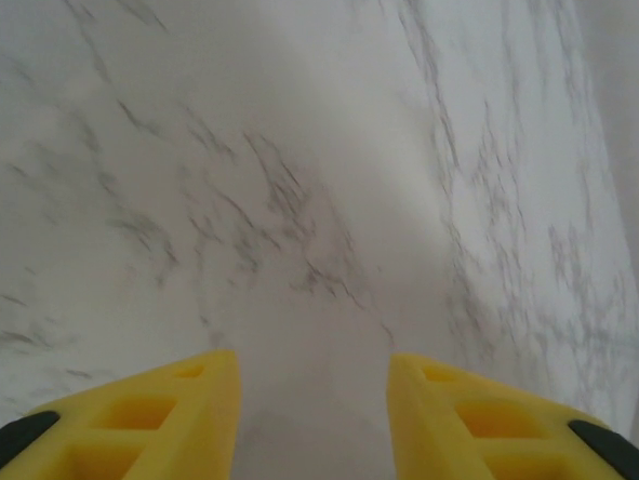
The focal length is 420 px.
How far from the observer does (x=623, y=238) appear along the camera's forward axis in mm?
558

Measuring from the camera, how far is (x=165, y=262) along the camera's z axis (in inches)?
5.27

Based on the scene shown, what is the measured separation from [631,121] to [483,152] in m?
0.314

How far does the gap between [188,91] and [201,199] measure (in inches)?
1.37

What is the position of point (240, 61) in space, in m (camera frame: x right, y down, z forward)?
(-0.028, -0.063, 0.147)

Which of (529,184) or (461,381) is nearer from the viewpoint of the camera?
(461,381)

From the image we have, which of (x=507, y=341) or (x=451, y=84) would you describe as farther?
(x=507, y=341)

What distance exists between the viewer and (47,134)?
0.109m

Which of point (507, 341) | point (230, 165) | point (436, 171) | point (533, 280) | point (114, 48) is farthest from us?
point (533, 280)

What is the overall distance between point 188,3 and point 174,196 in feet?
0.201

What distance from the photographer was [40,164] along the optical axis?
10.8cm

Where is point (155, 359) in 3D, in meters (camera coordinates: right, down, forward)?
(-0.052, 0.038, 0.134)

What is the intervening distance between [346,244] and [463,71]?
0.138m

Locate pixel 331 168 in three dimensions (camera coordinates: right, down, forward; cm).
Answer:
(0.5, -3.1, 18.2)

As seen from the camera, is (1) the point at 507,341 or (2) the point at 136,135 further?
(1) the point at 507,341

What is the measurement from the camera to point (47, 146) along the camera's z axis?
0.109 m

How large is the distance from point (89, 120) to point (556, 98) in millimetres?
367

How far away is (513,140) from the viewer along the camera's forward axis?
305mm

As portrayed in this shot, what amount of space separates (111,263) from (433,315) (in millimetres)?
181

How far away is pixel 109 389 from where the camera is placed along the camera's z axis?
7.1cm

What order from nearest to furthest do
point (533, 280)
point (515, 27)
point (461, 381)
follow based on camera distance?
1. point (461, 381)
2. point (515, 27)
3. point (533, 280)

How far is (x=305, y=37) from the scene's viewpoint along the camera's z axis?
166mm

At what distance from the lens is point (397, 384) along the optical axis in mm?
86
